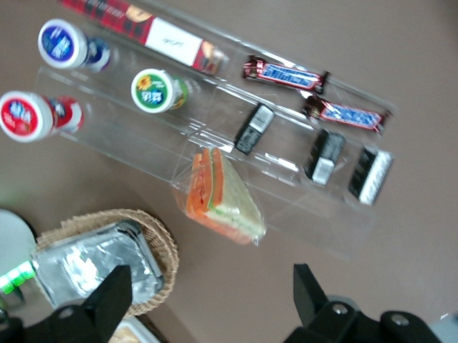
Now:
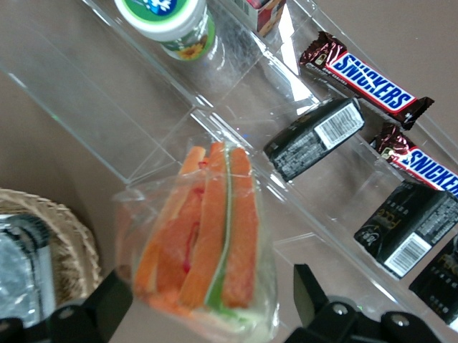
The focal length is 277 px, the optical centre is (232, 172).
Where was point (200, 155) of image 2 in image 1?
[199, 157]
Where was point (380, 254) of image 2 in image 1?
[310, 175]
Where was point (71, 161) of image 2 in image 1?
[134, 183]
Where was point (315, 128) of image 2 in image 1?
[250, 124]
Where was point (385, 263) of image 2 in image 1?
[314, 179]
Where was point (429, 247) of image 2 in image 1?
[332, 164]
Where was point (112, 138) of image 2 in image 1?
[152, 161]
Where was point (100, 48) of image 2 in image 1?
[126, 111]
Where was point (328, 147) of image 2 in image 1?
[260, 131]
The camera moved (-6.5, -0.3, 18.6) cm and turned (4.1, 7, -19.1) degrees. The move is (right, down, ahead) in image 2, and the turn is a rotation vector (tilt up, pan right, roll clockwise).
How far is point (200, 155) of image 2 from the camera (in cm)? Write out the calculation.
In image 1: (199, 157)
Lens distortion: small
Corrected for the turn = (199, 157) rotated by (-4.1, -7, 19.1) degrees = (168, 161)
Shift in x = 168 - 200 = -32 px
Pixels from centre = 168 - 232 = -64 px
Depth = (focal length · move right - pixels from centre · move ahead) / shift = (277 · (-6.5) - (-64) · 18.6) / (-32) = (-1800.5 - (-1190.4)) / (-32) = -610.1 / (-32) = 19.1 cm
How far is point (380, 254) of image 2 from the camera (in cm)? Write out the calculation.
In image 1: (310, 175)
Lens distortion: small
Corrected for the turn = (310, 175) rotated by (-4.1, -7, 19.1) degrees = (267, 214)
Shift in x = 267 - 380 = -113 px
Pixels from centre = 267 - 232 = 35 px
Depth = (focal length · move right - pixels from centre · move ahead) / shift = (277 · (-6.5) - 35 · 18.6) / (-113) = (-1800.5 - 651) / (-113) = -2451.5 / (-113) = 21.7 cm
